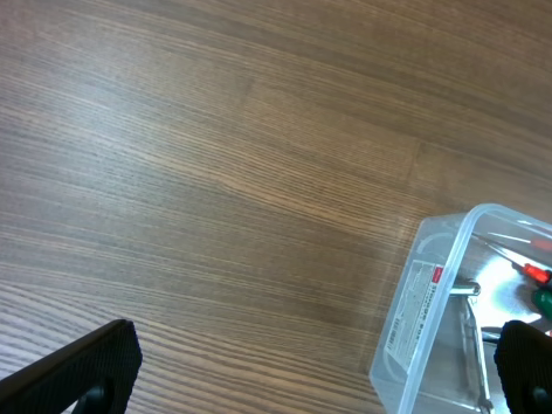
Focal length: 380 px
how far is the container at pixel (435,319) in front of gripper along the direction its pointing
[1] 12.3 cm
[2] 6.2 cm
1
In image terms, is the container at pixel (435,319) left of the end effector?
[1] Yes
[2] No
2
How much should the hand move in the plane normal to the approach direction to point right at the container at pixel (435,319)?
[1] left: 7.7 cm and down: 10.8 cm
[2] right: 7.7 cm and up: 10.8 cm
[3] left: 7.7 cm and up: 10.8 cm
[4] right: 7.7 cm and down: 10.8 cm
4
